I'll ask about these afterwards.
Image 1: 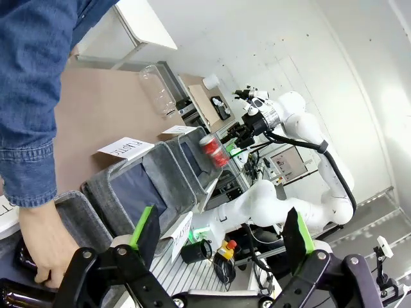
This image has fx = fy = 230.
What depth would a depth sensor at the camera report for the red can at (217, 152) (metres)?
About 1.02 m.
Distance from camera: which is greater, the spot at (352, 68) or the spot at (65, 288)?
My answer is the spot at (352, 68).
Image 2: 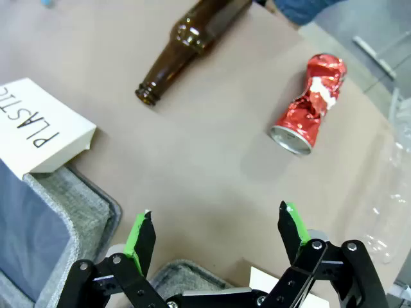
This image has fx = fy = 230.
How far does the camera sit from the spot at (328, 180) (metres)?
I'd say 0.24 m.
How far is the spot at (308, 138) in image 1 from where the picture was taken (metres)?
It's roughly 0.74 m from the lens.
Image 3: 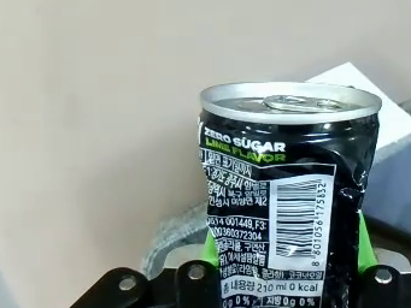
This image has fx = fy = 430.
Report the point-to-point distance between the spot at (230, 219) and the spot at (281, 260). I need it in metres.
I'd say 0.02 m.
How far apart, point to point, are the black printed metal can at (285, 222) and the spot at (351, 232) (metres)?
That's roughly 0.02 m.
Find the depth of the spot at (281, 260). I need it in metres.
The camera is 0.12 m from the spot at (281, 260).
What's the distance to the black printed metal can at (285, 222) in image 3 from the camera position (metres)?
Its depth is about 0.11 m.
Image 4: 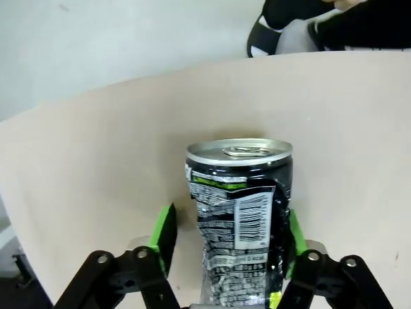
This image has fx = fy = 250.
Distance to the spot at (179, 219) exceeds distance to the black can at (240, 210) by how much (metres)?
By about 0.04 m.
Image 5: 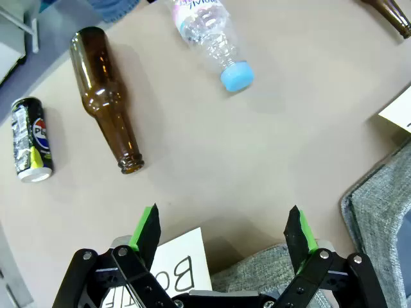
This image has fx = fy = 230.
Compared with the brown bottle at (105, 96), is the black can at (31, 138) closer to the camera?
Nope.
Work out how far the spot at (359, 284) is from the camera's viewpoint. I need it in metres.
Around 0.07 m.
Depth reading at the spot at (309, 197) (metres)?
Estimated at 0.22 m.
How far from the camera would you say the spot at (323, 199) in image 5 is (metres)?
I'd say 0.21 m.
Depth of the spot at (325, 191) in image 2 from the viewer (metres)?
The depth is 0.24 m.
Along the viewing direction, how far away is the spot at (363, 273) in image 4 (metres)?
The depth is 0.08 m.
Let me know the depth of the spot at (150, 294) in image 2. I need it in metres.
The camera is 0.07 m from the spot at (150, 294) in image 2.
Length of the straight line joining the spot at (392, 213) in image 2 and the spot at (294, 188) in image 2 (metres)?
Roughly 0.16 m in a straight line.
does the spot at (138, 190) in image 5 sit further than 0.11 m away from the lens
Yep.
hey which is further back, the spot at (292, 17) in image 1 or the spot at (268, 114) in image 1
Farther: the spot at (292, 17) in image 1
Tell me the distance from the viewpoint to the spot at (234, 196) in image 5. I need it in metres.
That's 0.23 m.
